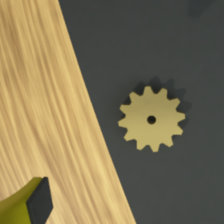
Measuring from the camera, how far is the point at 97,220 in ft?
0.839

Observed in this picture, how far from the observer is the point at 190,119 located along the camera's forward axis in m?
0.225

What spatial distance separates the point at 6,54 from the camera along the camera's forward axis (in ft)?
0.789

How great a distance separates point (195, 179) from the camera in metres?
0.233

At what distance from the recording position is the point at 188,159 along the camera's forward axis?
23.1 centimetres

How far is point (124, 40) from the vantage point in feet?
0.730

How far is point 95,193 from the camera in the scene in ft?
0.823

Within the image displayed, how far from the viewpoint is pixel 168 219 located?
0.244 m
